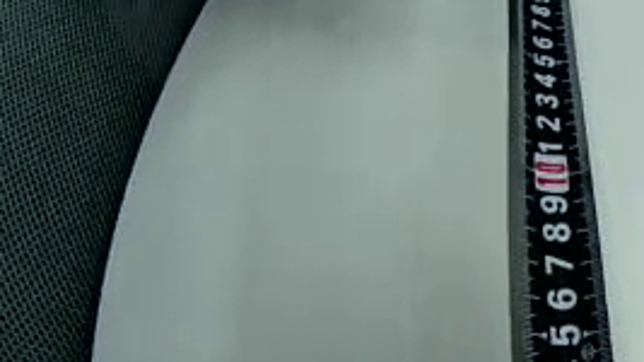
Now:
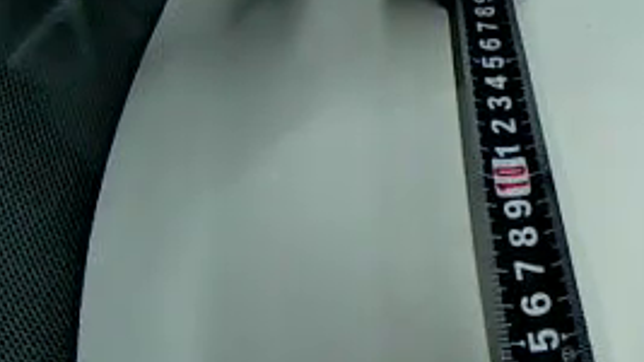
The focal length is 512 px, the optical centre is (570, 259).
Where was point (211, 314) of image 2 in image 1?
[256, 194]
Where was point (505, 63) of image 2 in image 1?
[552, 7]
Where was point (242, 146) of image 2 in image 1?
[307, 59]
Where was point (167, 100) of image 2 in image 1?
[239, 20]
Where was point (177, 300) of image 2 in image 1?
[225, 182]
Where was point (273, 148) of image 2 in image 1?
[336, 62]
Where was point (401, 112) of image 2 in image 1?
[456, 41]
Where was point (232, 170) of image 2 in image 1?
[295, 78]
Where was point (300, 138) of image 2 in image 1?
[362, 56]
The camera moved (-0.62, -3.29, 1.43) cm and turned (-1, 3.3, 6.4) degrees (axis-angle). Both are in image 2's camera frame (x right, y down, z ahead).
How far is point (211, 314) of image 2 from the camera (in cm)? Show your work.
Match in image 1: (256, 194)
Lens distortion: too large to triangulate
Estimated depth ≈ 14.6 cm
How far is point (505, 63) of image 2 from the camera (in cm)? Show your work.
Match in image 1: (552, 7)
Lens distortion: too large to triangulate
Estimated depth ≈ 16.8 cm
